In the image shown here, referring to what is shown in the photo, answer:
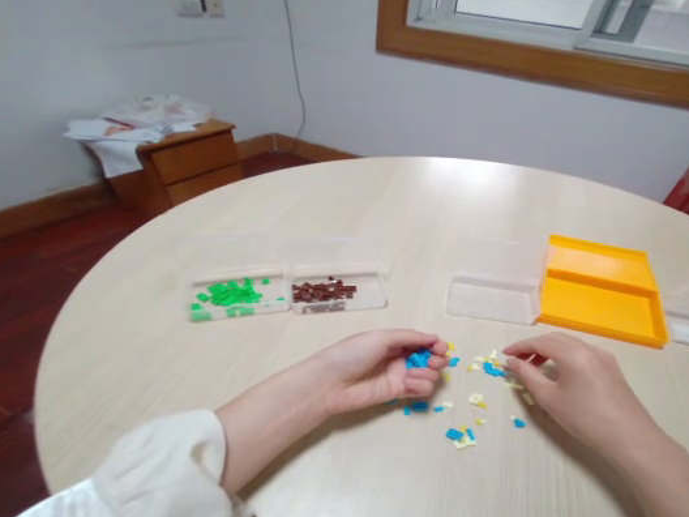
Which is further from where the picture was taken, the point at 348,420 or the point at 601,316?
the point at 601,316

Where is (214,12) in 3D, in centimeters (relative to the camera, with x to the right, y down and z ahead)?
(-50.2, -132.7, 192.3)

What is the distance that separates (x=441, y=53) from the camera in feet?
5.526

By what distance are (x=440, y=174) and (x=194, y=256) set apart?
430 mm

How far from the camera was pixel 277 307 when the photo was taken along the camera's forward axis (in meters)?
0.421

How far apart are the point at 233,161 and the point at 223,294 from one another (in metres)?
1.647

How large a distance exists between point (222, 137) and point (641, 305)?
1.741 metres

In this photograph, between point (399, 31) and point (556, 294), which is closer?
point (556, 294)

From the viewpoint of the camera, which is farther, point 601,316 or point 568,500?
point 601,316

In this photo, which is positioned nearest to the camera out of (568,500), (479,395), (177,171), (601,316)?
(568,500)

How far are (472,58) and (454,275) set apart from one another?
1.615 m

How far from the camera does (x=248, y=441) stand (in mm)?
248

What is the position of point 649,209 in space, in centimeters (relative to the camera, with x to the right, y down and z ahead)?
(49.4, -10.7, 61.7)

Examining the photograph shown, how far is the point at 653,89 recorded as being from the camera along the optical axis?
1.409 m

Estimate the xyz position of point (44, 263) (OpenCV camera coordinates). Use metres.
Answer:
(-1.046, 0.035, 1.677)

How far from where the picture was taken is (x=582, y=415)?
9.31 inches

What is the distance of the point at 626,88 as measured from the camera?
1480 mm

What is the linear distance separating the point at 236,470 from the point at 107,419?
0.136 m

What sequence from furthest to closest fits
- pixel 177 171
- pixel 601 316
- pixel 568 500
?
pixel 177 171
pixel 601 316
pixel 568 500

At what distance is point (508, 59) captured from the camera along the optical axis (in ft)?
5.200

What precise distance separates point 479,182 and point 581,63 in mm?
1234

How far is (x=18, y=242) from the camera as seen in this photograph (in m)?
1.703

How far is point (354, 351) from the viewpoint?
27.6 cm
